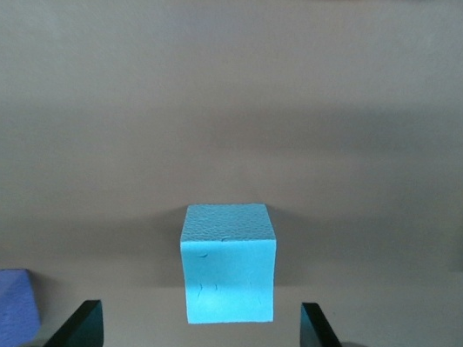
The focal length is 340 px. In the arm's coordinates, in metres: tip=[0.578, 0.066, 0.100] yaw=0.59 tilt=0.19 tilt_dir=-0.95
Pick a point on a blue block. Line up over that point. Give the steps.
Blue block: at (227, 240)
Going straight down, the gripper lands at: (207, 259)
Gap right in the image ≈ 0.013 m
Gap up in the image ≈ 0.013 m
Image right, in the arm's axes = (cos(yaw), sin(yaw)) = (cos(0.59), sin(0.59)) = (0.831, 0.556)
Image up, in the arm's axes = (-sin(yaw), cos(yaw)) = (-0.556, 0.831)
Move = gap right × image right + gap up × image up = 0.013 × (0.831, 0.556) + 0.013 × (-0.556, 0.831) = (0.004, 0.018) m
Target = tip + move = (0.578, 0.066) + (0.004, 0.018) = (0.582, 0.084) m
Length of the move = √(0.004² + 0.018²) = 0.018 m
Lined up before moving (within 0.02 m)? 0.018 < 0.02, so yes
